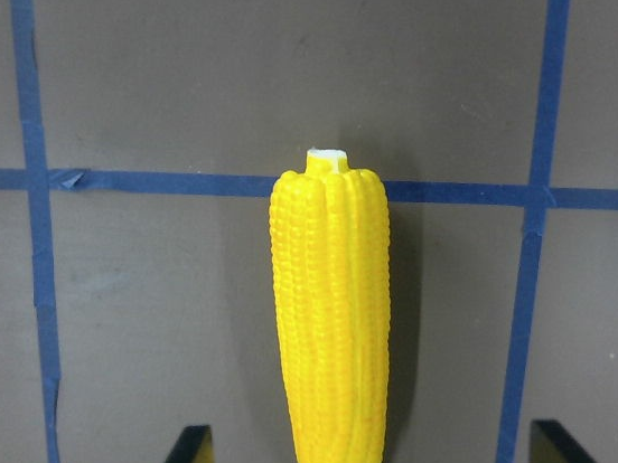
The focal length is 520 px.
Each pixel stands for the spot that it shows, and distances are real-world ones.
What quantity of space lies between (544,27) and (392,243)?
0.117 metres

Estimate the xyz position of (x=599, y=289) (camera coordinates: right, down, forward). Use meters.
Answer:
(0.143, 0.028, 0.250)

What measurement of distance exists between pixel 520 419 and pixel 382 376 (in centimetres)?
9.4

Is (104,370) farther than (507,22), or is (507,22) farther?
(104,370)

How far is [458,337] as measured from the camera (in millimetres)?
257

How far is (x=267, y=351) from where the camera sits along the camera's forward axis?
0.860ft

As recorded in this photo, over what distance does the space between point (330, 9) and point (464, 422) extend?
0.212 meters

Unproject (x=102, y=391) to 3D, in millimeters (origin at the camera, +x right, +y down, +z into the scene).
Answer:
(-106, 83, 269)

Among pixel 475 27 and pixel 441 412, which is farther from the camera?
pixel 441 412

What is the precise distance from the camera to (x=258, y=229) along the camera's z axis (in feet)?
0.821

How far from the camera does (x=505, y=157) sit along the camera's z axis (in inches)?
9.43

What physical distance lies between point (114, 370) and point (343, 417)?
0.403 ft

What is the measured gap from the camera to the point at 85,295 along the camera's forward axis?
25.9cm

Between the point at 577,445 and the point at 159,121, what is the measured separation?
20.6 cm

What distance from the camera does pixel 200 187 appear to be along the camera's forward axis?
9.73 inches

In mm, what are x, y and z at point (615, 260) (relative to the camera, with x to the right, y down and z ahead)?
(149, 14, 247)

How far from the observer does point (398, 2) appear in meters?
0.229

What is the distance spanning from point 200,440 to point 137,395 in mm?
151

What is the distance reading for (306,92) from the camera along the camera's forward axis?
0.779 ft

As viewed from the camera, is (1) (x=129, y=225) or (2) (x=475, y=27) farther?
(1) (x=129, y=225)

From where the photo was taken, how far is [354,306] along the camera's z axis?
21.0 centimetres
